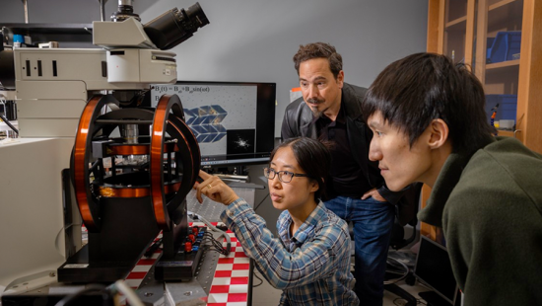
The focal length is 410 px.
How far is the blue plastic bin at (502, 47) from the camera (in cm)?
235.7
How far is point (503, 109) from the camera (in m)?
2.34
